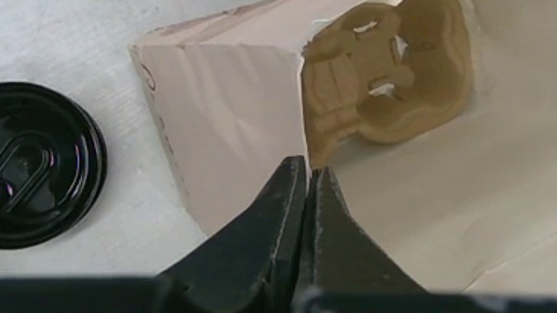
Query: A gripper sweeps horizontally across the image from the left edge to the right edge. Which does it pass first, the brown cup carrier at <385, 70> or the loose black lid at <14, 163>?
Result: the loose black lid
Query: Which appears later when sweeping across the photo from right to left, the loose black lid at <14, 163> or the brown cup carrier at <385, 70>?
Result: the loose black lid
